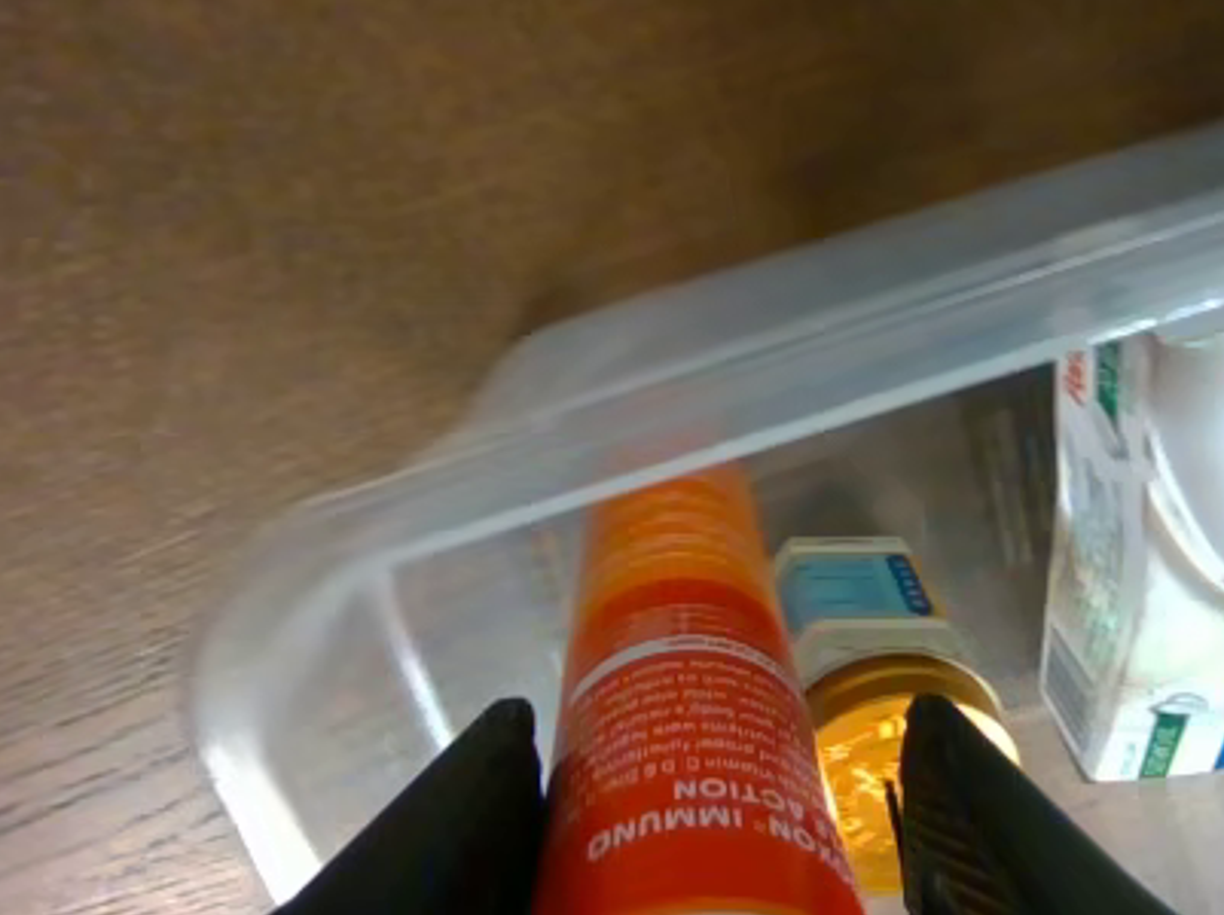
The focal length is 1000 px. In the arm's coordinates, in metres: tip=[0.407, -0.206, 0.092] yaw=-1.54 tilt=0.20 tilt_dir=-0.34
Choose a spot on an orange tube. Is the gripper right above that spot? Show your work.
Orange tube: at (697, 840)
Going straight down, the gripper lands at: (689, 433)
Error right in the picture ≈ -0.003 m
Error up in the picture ≈ 0.009 m (measured in the arm's xy plane; from this camera angle, the point appears below the landing spot)
Picture right, in the arm's axes = (cos(yaw), sin(yaw)) = (cos(-1.54), sin(-1.54)) = (0.031, -1.000)
Picture up, in the arm's axes = (-sin(yaw), cos(yaw)) = (1.000, 0.031)
Move = error right × picture right + error up × picture up = -0.003 × (0.031, -1.000) + 0.009 × (1.000, 0.031) = (0.009, 0.003) m
Target = tip + move = (0.407, -0.206) + (0.009, 0.003) = (0.416, -0.203) m
Length of the move = √(0.009² + 0.003²) = 0.009 m
Lined up (within 0.02 m)? 0.009 < 0.02, so yes
